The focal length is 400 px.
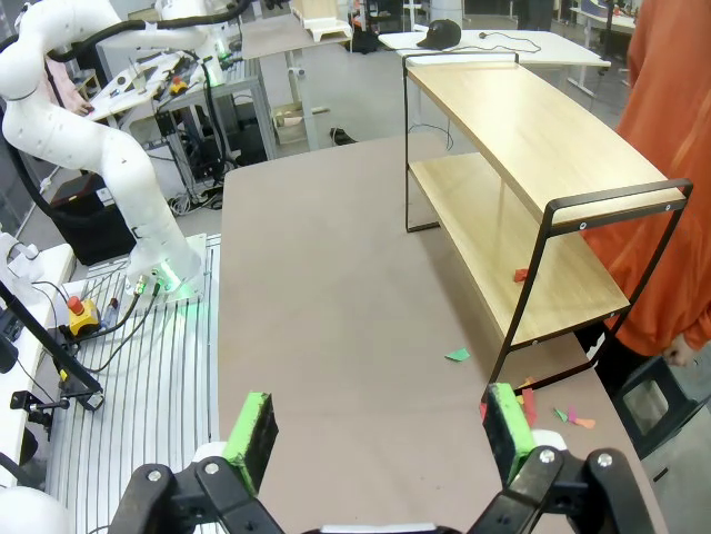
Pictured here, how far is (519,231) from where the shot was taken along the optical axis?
554mm

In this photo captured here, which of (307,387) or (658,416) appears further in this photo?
(658,416)

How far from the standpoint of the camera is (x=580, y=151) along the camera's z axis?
374mm

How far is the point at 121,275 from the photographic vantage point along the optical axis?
1013mm

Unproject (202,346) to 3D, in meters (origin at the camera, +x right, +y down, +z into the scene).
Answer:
(-0.336, 0.157, 0.840)

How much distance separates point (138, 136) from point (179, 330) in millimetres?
1918

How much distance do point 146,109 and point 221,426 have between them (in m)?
2.51

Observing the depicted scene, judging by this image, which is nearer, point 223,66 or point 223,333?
point 223,333

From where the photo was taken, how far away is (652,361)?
3.363 ft

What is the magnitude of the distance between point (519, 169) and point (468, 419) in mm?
359

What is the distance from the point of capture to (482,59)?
0.57m

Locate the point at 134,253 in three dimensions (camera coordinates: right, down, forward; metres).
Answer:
(-0.556, -0.058, 0.912)

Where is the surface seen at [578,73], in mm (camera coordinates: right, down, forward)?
(2329, -2096, 3330)

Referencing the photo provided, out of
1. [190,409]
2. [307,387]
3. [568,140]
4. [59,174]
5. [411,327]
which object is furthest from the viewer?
[59,174]

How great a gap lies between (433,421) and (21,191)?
4.09 m

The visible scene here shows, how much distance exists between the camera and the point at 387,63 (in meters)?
3.72

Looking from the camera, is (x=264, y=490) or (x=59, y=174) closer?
(x=264, y=490)

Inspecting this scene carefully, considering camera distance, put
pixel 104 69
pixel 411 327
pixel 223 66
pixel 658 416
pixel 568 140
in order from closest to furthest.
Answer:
pixel 568 140
pixel 411 327
pixel 658 416
pixel 223 66
pixel 104 69

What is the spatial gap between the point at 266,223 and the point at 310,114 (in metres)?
1.62

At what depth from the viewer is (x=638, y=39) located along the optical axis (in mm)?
472

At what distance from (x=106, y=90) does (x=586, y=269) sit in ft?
9.84

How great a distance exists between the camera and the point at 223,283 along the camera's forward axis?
767 millimetres

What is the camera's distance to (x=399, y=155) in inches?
40.00
